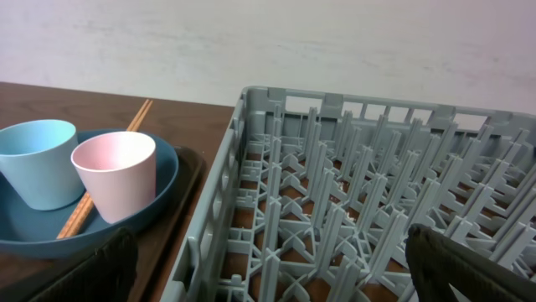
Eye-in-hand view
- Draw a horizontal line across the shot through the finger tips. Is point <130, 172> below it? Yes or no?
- No.
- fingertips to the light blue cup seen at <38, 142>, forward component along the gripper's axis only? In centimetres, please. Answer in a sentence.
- Projected onto the approach axis, the distance from the fingertips to the light blue cup seen at <38, 142> comes to 21 cm.
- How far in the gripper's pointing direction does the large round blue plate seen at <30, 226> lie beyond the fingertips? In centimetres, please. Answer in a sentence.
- Looking down the gripper's axis, the fingertips are behind the large round blue plate seen at <30, 226> by 15 cm.
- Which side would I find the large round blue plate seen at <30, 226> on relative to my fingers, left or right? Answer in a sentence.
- To center on the large round blue plate seen at <30, 226>, the arm must translate left.
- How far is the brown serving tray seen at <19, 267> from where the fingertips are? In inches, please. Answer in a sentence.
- Distance from the claw tips to the brown serving tray seen at <19, 267> is estimated at 11 in.
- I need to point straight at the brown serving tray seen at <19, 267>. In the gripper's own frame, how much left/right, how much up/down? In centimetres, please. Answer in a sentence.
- The gripper should go 23 cm to the left and 13 cm down.
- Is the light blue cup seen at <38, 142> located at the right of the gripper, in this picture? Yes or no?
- No
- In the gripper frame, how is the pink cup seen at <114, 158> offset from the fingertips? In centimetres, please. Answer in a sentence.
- Move 17 cm to the left, 6 cm down and 20 cm forward.
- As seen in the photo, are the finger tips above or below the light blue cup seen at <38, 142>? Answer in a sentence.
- The finger tips appear below the light blue cup seen at <38, 142> in the photo.
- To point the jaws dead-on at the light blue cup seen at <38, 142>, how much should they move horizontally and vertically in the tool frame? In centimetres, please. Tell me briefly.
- Move 26 cm to the left and 5 cm down.
